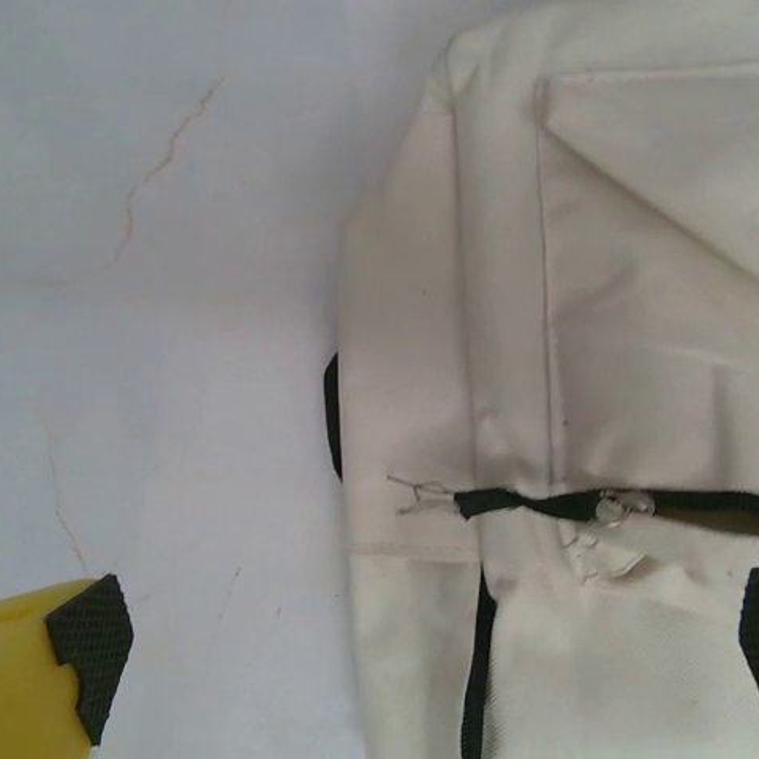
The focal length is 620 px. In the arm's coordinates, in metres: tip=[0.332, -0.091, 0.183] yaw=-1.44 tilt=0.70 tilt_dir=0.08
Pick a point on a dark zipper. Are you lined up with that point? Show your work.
Dark zipper: pixel (674, 502)
Where the gripper would land if lowered vertically: (418, 556)
Gap right in the picture ≈ 0.078 m
Gap up in the picture ≈ 0.018 m
Picture right, in the arm's axes = (cos(yaw), sin(yaw)) = (cos(-1.44), sin(-1.44)) = (0.130, -0.991)
Picture up, in the arm's axes = (-sin(yaw), cos(yaw)) = (0.991, 0.130)
Move = gap right * picture right + gap up * picture up = 0.078 * (0.130, -0.991) + 0.018 * (0.991, 0.130) = (0.028, -0.075) m
Goal = tip + move = (0.332, -0.091) + (0.028, -0.075) = (0.360, -0.166) m
Distance to move = sqrt(0.028^2 + (-0.075)^2) = 0.080 m
Lined up (within 0.02 m)? 0.080 >= 0.02, so no
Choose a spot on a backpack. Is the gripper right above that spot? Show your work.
Backpack: pixel (658, 269)
Where the gripper would land if lowered vertically: (418, 556)
Gap right in the picture ≈ 0.080 m
Gap up in the picture ≈ 0.094 m
Picture right, in the arm's axes = (cos(yaw), sin(yaw)) = (cos(-1.44), sin(-1.44)) = (0.130, -0.991)
Picture up, in the arm's axes = (-sin(yaw), cos(yaw)) = (0.991, 0.130)
Move = gap right * picture right + gap up * picture up = 0.080 * (0.130, -0.991) + 0.094 * (0.991, 0.130) = (0.104, -0.067) m
Goal = tip + move = (0.332, -0.091) + (0.104, -0.067) = (0.436, -0.158) m
Distance to move = sqrt(0.104^2 + (-0.067)^2) = 0.124 m
Lined up (within 0.02 m)? 0.124 >= 0.02, so no
